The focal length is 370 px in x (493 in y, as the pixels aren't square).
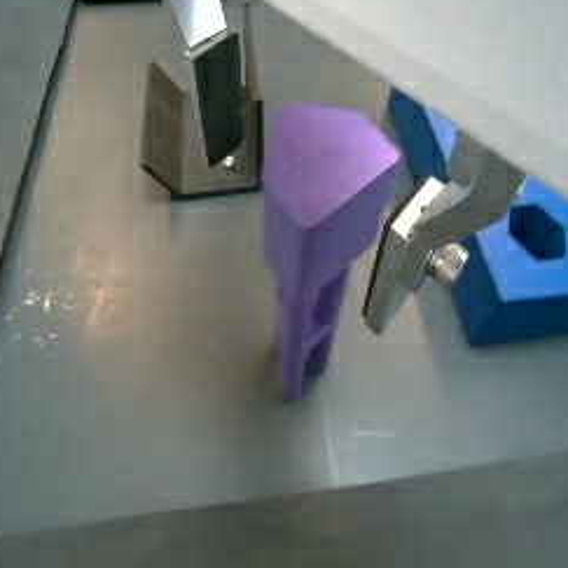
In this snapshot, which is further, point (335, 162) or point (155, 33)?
point (155, 33)

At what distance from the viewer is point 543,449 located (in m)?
0.25

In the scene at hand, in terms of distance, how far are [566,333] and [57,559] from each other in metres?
0.37

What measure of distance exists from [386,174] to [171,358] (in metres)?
0.19

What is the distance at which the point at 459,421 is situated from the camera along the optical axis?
0.846 feet

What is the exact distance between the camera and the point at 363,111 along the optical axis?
40.6 centimetres

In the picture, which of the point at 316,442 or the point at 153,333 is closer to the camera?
the point at 316,442

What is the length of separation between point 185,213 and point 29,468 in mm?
188

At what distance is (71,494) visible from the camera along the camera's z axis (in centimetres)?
22.8

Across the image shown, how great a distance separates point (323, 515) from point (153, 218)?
0.24 metres

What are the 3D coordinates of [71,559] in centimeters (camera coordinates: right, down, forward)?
(-11.4, 11.1, 19.0)

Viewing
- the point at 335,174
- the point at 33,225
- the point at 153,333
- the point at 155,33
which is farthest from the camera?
the point at 155,33

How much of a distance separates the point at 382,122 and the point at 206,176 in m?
0.20

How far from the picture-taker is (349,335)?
285mm

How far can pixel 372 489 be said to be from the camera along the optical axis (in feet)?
0.74

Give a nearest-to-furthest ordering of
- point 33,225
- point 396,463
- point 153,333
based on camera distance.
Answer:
point 396,463 < point 153,333 < point 33,225

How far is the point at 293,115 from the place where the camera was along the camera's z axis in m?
0.16

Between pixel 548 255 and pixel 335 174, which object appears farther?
pixel 548 255

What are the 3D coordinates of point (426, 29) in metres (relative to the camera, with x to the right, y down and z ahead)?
(0.027, -0.036, 0.069)

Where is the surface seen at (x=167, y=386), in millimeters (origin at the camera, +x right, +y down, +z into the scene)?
(-84, 56, 261)

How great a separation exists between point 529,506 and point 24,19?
0.56 meters

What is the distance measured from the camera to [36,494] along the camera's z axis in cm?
22.7

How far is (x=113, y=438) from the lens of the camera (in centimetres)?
24.4
